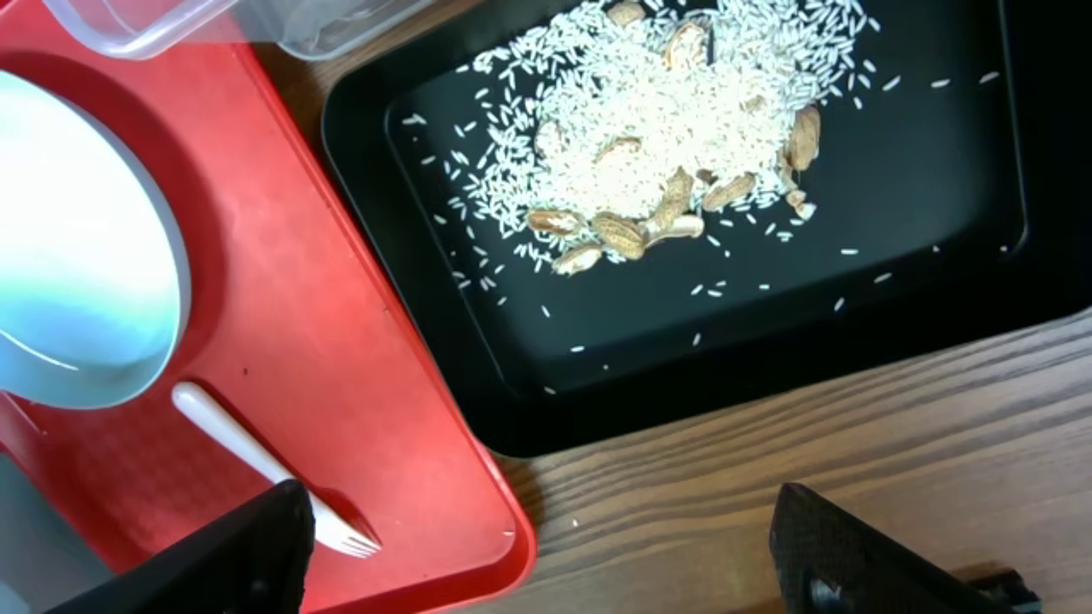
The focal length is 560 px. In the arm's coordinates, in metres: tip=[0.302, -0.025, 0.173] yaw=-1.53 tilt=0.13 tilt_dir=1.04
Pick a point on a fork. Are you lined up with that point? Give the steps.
Fork: at (195, 403)
Where the gripper would land: (584, 247)
Gap right in the picture ≈ -0.223 m
Gap up in the picture ≈ -0.100 m
Picture right, in the arm's axes = (cos(yaw), sin(yaw)) = (cos(-1.53), sin(-1.53)) = (0.041, -0.999)
Picture up, in the arm's axes = (-sin(yaw), cos(yaw)) = (0.999, 0.041)
Move = gap right × picture right + gap up × picture up = -0.223 × (0.041, -0.999) + (-0.100) × (0.999, 0.041) = (-0.109, 0.219) m
New position = tip + move = (0.302, -0.025) + (-0.109, 0.219) = (0.193, 0.194) m
Distance to move = √((-0.109)² + 0.219²) = 0.245 m
Lined up (within 0.02 m)? 0.245 ≥ 0.02, so no
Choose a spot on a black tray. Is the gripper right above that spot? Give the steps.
Black tray: at (939, 173)
Where the gripper would land: (584, 247)
Gap right in the picture ≈ 0.148 m
Gap up in the picture ≈ 0.038 m
Picture right, in the arm's axes = (cos(yaw), sin(yaw)) = (cos(-1.53), sin(-1.53)) = (0.041, -0.999)
Picture up, in the arm's axes = (-sin(yaw), cos(yaw)) = (0.999, 0.041)
Move = gap right × picture right + gap up × picture up = 0.148 × (0.041, -0.999) + 0.038 × (0.999, 0.041) = (0.044, -0.146) m
New position = tip + move = (0.302, -0.025) + (0.044, -0.146) = (0.346, -0.171) m
Distance to move = √(0.044² + (-0.146)²) = 0.152 m
Lined up (within 0.02 m)? 0.152 ≥ 0.02, so no
